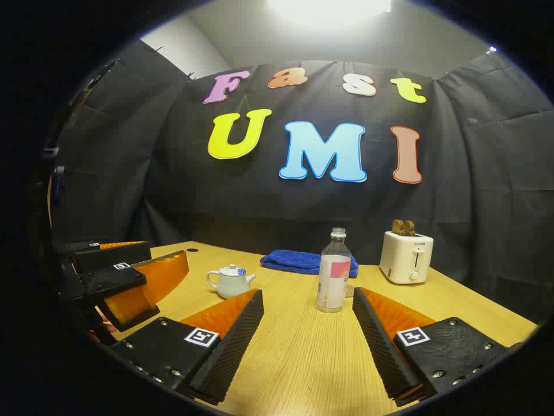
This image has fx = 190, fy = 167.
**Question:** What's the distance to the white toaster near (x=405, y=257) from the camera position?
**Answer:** Roughly 39.3 cm.

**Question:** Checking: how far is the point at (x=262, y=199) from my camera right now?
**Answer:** About 75.2 cm from the camera.

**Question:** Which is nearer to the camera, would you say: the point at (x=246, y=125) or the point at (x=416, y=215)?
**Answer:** the point at (x=416, y=215)

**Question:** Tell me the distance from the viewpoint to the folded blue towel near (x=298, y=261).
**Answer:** Roughly 58.9 cm from the viewpoint.

